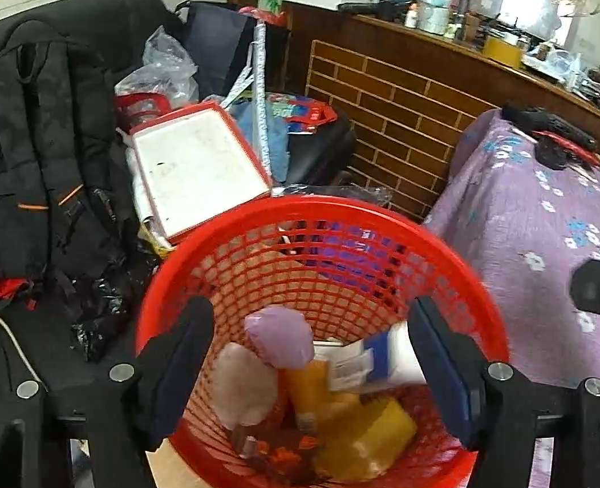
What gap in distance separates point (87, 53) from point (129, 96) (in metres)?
0.245

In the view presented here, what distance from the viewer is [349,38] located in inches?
34.76

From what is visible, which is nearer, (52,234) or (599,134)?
(52,234)

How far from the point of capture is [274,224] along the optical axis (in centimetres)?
24.1

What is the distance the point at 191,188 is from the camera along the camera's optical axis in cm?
62.4

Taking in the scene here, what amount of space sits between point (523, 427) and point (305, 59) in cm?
114.7

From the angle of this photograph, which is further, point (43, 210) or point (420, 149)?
point (420, 149)

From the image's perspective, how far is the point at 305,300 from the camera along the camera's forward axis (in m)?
0.289

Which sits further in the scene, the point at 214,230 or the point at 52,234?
the point at 52,234

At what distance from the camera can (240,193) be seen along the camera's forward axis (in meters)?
0.616

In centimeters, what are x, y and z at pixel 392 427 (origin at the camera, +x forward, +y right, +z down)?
(20.8, 6.1, 12.5)

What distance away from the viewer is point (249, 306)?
269mm

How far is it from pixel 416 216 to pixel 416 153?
0.697 feet

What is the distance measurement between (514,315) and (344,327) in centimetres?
14.5

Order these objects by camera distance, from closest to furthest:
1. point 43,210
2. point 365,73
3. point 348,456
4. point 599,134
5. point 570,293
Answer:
point 570,293 → point 348,456 → point 43,210 → point 599,134 → point 365,73

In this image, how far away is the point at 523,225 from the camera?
325mm

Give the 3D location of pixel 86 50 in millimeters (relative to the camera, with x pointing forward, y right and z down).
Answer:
(482, -397, -340)

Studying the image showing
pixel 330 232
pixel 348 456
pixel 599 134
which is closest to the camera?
pixel 348 456

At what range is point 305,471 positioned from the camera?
0.215 m

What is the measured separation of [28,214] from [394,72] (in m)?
0.940

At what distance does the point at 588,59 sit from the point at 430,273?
988 mm

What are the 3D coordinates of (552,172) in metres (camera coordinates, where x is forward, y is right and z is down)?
(0.453, 0.411, -0.107)

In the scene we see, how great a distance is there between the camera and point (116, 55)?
0.748 m
